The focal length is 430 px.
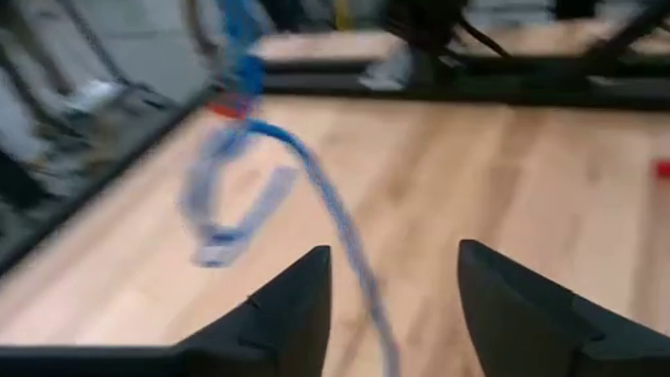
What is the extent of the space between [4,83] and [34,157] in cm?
46.4

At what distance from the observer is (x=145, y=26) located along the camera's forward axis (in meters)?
3.98

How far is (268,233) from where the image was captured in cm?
40.5

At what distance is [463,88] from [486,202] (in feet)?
0.52

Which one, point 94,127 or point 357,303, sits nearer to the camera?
point 357,303

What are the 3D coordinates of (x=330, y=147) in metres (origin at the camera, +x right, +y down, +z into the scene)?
(-0.005, -0.046, 0.481)

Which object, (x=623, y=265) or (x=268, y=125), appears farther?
(x=268, y=125)

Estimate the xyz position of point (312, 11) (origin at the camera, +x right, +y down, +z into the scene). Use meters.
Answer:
(-0.146, -1.147, 2.757)

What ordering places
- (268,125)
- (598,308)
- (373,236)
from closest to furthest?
(598,308)
(373,236)
(268,125)

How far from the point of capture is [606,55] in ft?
1.15

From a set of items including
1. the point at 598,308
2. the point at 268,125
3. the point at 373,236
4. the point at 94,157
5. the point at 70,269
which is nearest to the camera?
the point at 598,308

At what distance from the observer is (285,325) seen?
6.6cm

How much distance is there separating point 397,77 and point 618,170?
0.841 ft

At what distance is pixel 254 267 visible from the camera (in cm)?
37.9

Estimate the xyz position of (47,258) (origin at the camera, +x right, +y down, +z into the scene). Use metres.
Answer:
(-0.328, 0.080, 0.494)

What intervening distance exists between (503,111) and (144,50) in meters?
3.98

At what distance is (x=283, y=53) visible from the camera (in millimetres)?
717

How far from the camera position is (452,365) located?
0.26 metres

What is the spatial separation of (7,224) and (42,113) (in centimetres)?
76.0

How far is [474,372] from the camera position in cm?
25.4

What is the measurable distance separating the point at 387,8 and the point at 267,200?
22.9 cm

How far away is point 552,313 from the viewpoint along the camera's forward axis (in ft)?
0.21

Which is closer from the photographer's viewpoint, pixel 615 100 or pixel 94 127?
pixel 615 100
